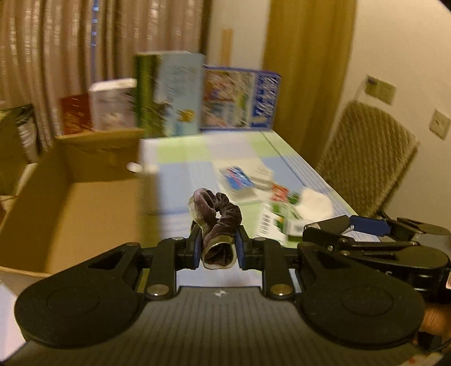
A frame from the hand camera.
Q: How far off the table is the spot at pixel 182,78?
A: Roughly 19.8 cm.
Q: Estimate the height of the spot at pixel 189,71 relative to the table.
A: Roughly 22.0 cm.
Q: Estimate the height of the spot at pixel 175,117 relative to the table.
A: Roughly 7.3 cm.
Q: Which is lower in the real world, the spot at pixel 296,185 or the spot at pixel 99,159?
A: The spot at pixel 296,185.
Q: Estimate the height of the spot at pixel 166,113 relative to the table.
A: Roughly 8.7 cm.
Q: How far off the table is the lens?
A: Roughly 30.7 cm.
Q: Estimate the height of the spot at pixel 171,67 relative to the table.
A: Roughly 23.2 cm.
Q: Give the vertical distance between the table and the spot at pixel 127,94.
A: Roughly 16.1 cm.
